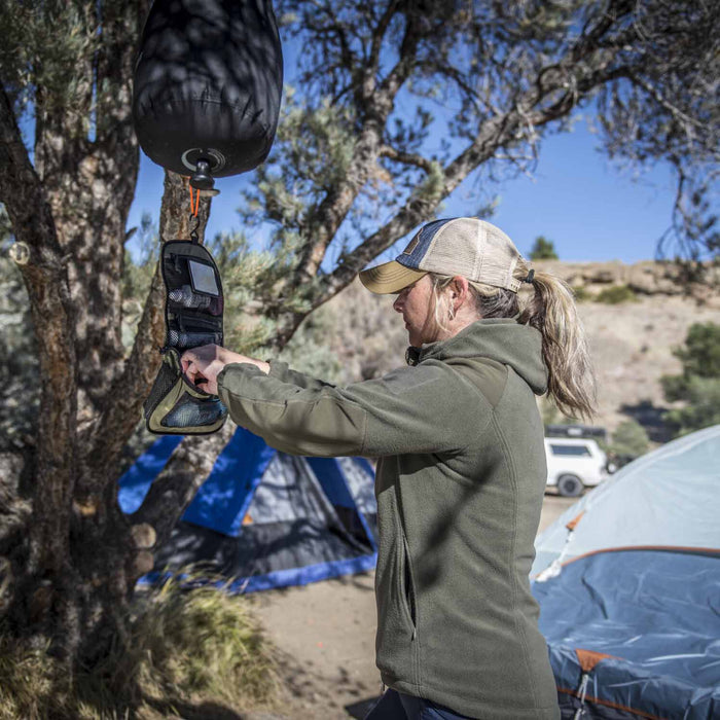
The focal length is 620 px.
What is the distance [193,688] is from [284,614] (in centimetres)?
176

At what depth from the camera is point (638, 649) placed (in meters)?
3.19

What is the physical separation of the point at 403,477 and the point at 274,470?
18.4 feet

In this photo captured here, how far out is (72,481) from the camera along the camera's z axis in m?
2.91

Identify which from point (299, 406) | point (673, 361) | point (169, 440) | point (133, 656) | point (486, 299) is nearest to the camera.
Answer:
point (299, 406)

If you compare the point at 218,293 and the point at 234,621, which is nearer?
the point at 218,293

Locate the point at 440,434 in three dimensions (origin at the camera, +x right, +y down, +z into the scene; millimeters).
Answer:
(158, 146, 1217)

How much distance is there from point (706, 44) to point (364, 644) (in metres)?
5.07

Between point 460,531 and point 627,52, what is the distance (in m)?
4.51

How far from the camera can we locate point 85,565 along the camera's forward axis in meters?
3.32

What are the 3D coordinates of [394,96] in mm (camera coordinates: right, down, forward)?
(234, -1794, 4223)

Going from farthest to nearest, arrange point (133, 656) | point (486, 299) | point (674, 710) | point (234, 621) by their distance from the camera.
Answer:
point (234, 621) → point (133, 656) → point (674, 710) → point (486, 299)

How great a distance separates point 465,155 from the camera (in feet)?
13.4

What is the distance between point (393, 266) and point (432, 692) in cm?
96

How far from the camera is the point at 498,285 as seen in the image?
1.45 m

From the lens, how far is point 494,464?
4.28 ft

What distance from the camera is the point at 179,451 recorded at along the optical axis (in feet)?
11.8

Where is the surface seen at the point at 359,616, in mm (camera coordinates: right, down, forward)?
(-5, 2314, 5598)

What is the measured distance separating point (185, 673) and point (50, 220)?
9.21 ft

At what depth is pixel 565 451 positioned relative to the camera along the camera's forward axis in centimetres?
1500

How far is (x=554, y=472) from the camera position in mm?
14695

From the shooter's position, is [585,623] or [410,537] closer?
[410,537]

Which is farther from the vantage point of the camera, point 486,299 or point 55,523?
point 55,523
